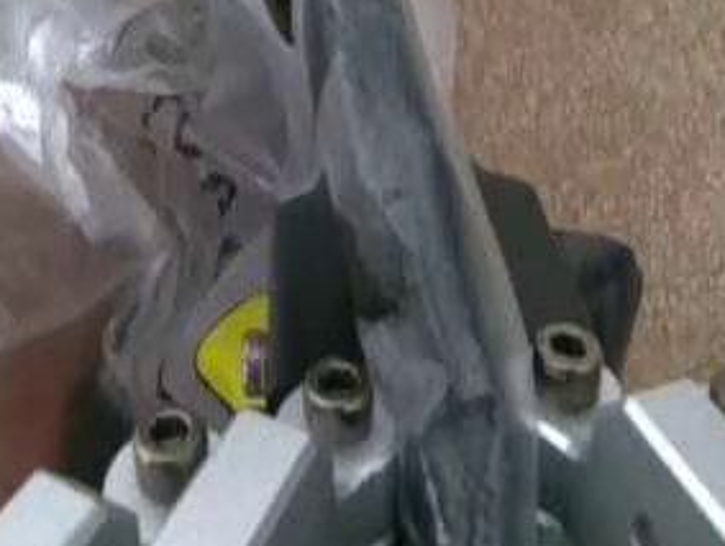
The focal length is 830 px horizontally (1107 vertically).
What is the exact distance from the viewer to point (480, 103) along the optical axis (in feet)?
1.192

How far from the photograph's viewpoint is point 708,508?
0.075 metres

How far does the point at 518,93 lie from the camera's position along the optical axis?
0.358m

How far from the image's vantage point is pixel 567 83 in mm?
352

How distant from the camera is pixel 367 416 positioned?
0.311 feet

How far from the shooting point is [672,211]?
333 millimetres

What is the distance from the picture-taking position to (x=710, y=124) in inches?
13.08

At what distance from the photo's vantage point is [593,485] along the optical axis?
92 millimetres
